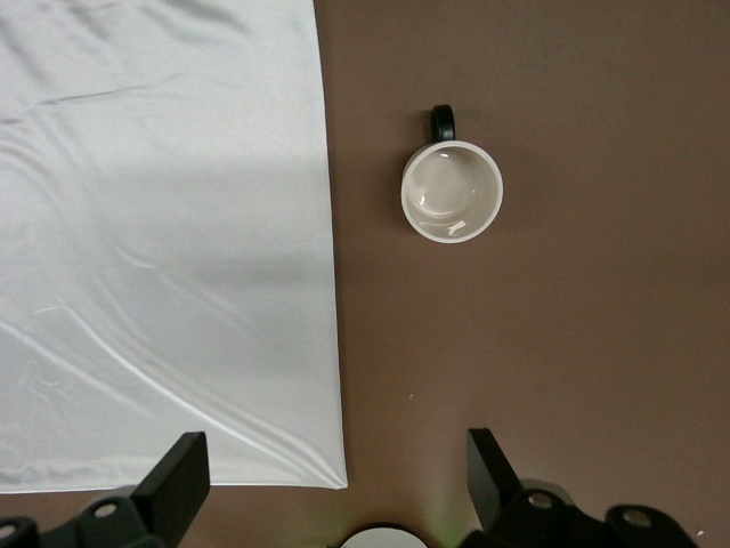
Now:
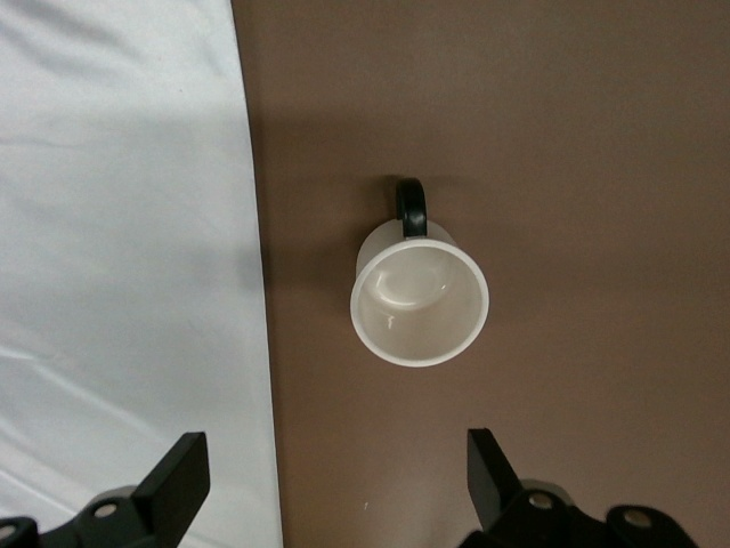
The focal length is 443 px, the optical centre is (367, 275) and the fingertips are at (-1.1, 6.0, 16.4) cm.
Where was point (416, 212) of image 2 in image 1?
[446, 126]
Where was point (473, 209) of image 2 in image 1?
[492, 133]
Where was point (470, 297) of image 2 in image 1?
[490, 191]
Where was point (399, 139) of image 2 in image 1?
[433, 81]
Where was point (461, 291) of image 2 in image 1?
[483, 192]
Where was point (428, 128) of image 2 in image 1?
[454, 71]
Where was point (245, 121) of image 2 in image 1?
[319, 71]
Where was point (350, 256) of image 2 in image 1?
[398, 173]
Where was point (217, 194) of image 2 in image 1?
[297, 128]
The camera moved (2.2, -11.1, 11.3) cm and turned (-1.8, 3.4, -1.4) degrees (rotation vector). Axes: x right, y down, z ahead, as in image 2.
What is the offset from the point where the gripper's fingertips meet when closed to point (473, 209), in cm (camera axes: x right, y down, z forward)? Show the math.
Same point in image 1: (492, 133)
Lens distortion: small
With the camera's turn undone = (492, 133) rotated by (1.8, -3.4, 1.4) degrees = (469, 123)
Parallax in y = 123 - 209 = -86 px
Pixels from centre = 123 - 275 = -152 px
Depth = (focal length * move down - pixels from centre * move ahead) / parallax = (443 * (-11.1) - (-152) * 11.3) / (-86) = (-4917.3 - (-1717.6)) / (-86) = -3199.7 / (-86) = 37.2 cm
Right of the camera = (x - centre x) * depth / focal length = (473 - 367) * 37.2 / 443 = 8.9 cm
Down from the camera = (y - centre y) * depth / focal length = (209 - 275) * 37.2 / 443 = -5.5 cm
Offset = (right, down, depth) - fingertips = (8.9, -5.5, 37.2) - (-1.1, 6.0, 16.4) = (10.0, -11.5, 20.8) cm
Between the fingers? no
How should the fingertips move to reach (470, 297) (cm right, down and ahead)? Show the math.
Same point in image 1: (490, 191)
Lens distortion: small
With the camera's turn undone = (490, 191) rotated by (1.8, -3.4, 1.4) degrees = (465, 181)
Parallax in y = 181 - 297 = -116 px
Pixels from centre = 181 - 275 = -94 px
Depth = (focal length * move down - pixels from centre * move ahead) / parallax = (443 * (-11.1) - (-94) * 11.3) / (-116) = (-4917.3 - (-1062.2)) / (-116) = -3855.1 / (-116) = 33.2 cm
Right of the camera = (x - centre x) * depth / focal length = (470 - 367) * 33.2 / 443 = 7.7 cm
Down from the camera = (y - centre y) * depth / focal length = (297 - 275) * 33.2 / 443 = 1.6 cm
Offset = (right, down, depth) - fingertips = (7.7, 1.6, 33.2) - (-1.1, 6.0, 16.4) = (8.8, -4.4, 16.8) cm
Between the fingers? no
